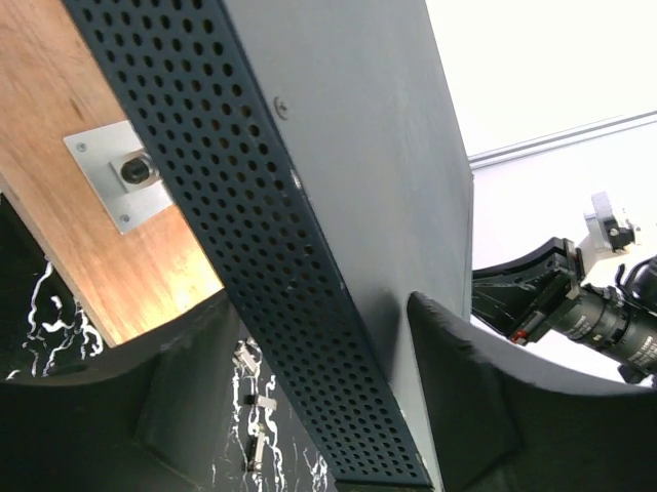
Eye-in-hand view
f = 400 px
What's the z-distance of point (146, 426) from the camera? 2.8 in
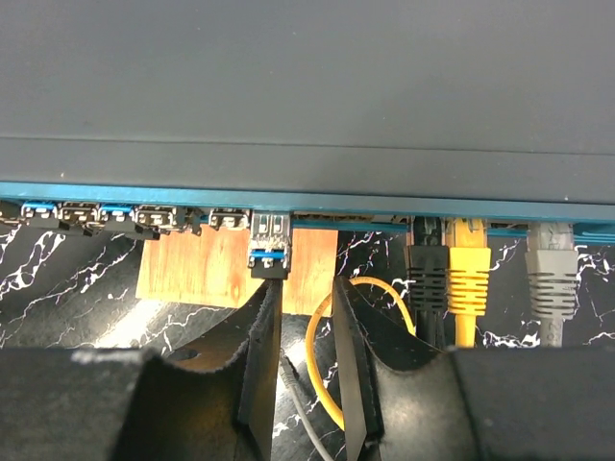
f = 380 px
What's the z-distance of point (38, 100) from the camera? 5.2 in
